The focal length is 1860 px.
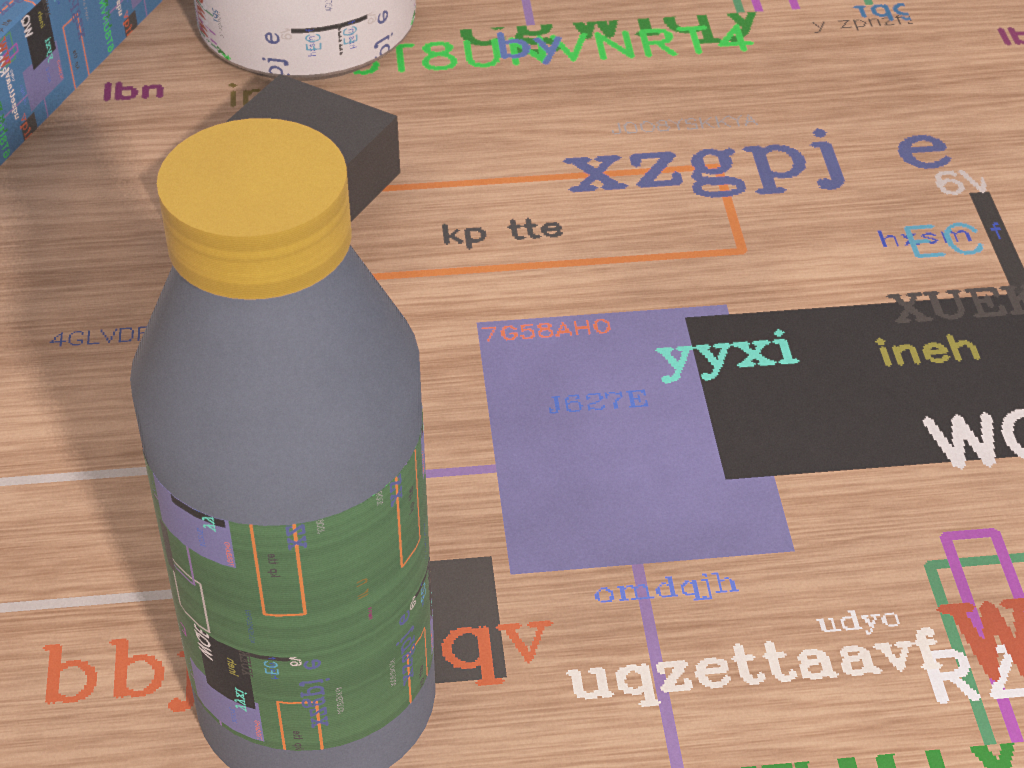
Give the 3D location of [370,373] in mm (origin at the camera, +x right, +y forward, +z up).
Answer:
(-24, 311, 2)

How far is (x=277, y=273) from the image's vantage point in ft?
0.95

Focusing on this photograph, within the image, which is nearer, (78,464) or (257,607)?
(257,607)

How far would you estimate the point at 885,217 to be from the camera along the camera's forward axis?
0.50 metres

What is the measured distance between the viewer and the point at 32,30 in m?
0.51

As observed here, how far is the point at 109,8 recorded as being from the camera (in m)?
0.55

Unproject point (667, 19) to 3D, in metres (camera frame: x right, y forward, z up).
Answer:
(0.048, 0.570, 0.112)

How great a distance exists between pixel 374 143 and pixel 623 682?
175mm

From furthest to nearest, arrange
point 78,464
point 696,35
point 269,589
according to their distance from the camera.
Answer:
point 696,35, point 78,464, point 269,589

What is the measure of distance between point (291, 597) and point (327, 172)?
0.08 meters

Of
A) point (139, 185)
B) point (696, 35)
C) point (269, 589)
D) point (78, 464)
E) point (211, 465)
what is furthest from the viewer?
point (696, 35)

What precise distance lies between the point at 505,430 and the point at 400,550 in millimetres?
111

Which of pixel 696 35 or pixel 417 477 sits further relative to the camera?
pixel 696 35

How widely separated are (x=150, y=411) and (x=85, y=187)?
215 mm

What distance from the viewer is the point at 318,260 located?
294 millimetres

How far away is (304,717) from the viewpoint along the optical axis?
357 mm

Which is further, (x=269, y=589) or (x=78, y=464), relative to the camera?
(x=78, y=464)

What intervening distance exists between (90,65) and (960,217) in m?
0.25

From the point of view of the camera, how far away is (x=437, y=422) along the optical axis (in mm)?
449

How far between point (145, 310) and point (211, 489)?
0.568 ft

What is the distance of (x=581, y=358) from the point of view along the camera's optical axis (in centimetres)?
46.4

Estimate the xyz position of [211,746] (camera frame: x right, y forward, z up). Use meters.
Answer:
(-0.062, 0.382, -0.074)

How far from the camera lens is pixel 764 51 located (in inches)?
21.97
